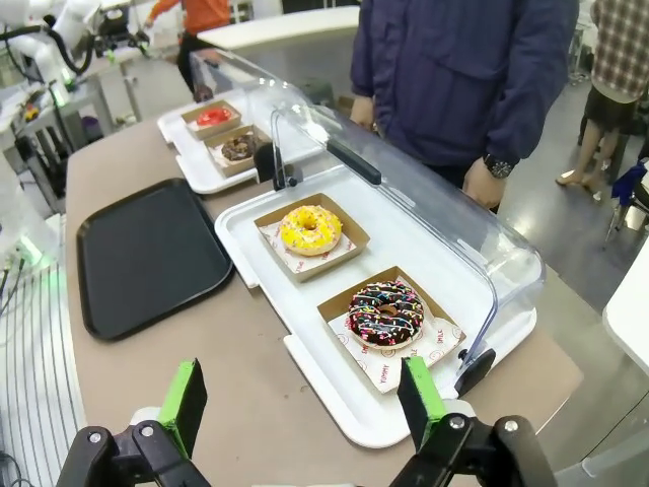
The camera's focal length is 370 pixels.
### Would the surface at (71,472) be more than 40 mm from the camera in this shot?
Yes.

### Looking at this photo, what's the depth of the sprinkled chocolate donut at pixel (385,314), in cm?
44.9

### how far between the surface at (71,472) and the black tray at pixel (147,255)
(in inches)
23.0

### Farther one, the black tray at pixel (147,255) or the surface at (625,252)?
surface at (625,252)

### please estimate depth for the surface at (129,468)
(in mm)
81

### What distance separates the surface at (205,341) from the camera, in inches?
19.2

